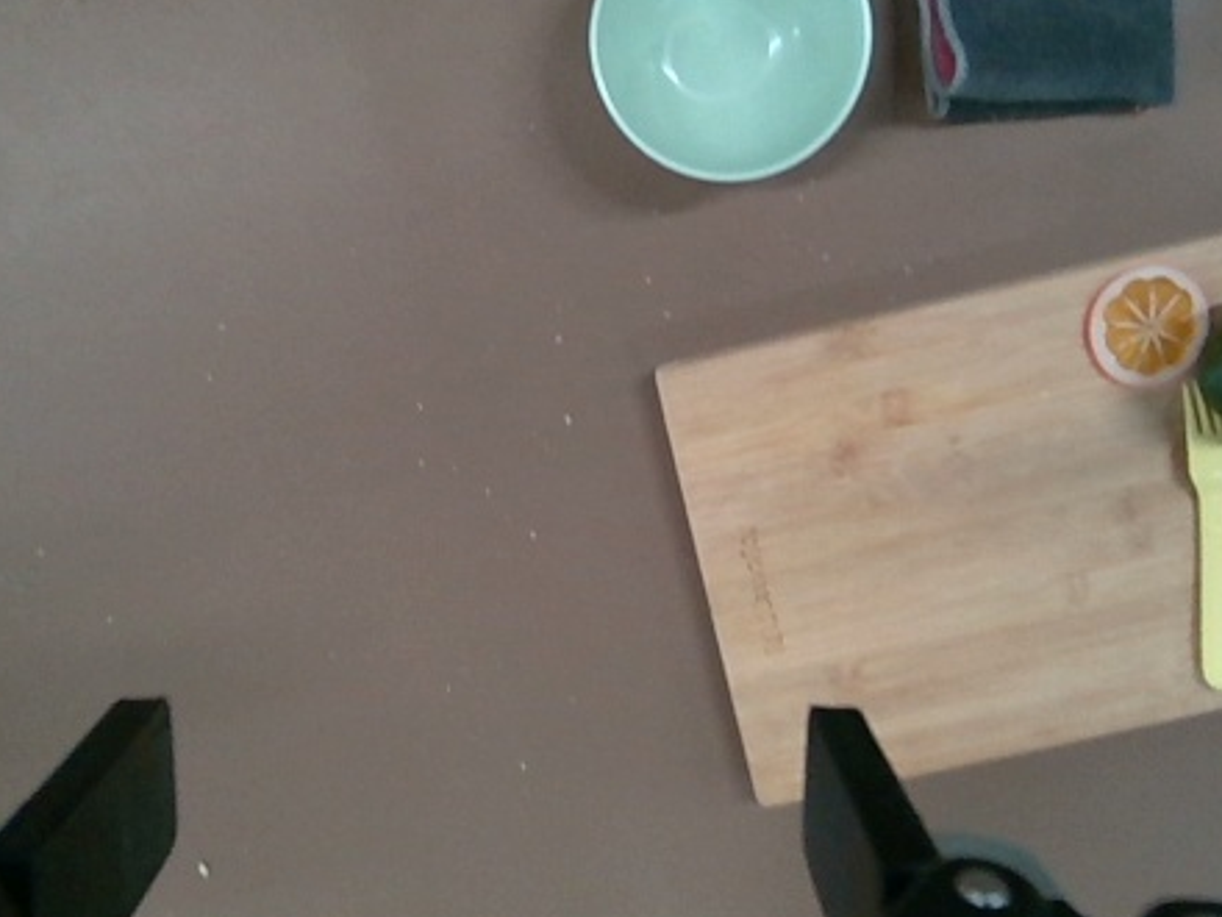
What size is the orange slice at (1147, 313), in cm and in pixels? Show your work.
Real span ≈ 5.7 cm
Opposite edges: (1147, 265), (1147, 384)
Span in pixels = 384 - 265 = 119 px
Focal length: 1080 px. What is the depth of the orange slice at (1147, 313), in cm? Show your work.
Depth = focal length * real span / span in pixels = 1080 * 5.7 / 119 = 51.7 cm
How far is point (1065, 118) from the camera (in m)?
0.510
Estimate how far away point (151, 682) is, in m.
0.571
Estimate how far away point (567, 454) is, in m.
0.544
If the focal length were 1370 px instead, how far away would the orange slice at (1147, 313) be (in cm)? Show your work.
Depth = focal length * real span / span in pixels = 1370 * 5.7 / 119 = 65.6 cm
